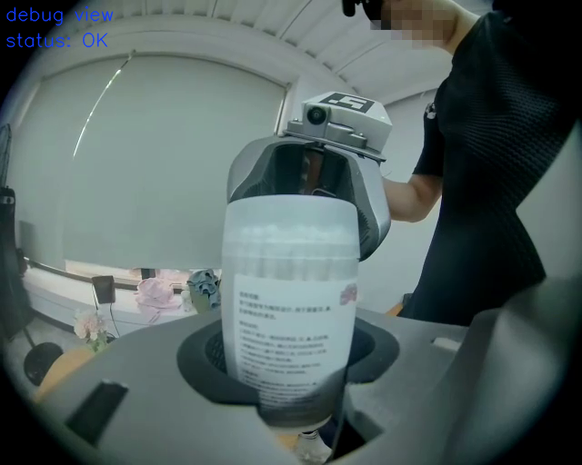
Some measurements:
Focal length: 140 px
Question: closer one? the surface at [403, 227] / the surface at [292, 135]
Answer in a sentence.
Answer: In this photo, of the surface at [403, 227] and the surface at [292, 135], the one closer to the camera is the surface at [292, 135].

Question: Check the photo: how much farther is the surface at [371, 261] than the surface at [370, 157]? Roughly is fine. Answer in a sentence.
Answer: The depth gap between the surface at [370, 157] and the farther surface at [371, 261] is 122 cm.

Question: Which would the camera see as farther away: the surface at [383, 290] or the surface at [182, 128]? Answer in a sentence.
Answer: In terms of distance to the camera, between the surface at [383, 290] and the surface at [182, 128] the larger belongs to the surface at [383, 290].

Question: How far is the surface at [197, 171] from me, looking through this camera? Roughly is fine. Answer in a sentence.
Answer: From the lens, the surface at [197, 171] is about 88 cm away.

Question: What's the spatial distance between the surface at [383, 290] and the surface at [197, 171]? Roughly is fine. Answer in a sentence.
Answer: A string stretched from the surface at [383, 290] to the surface at [197, 171] would measure 200 cm.

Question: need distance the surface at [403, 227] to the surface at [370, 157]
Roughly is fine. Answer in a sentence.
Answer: The distance separating the surface at [403, 227] and the surface at [370, 157] is roughly 143 cm.

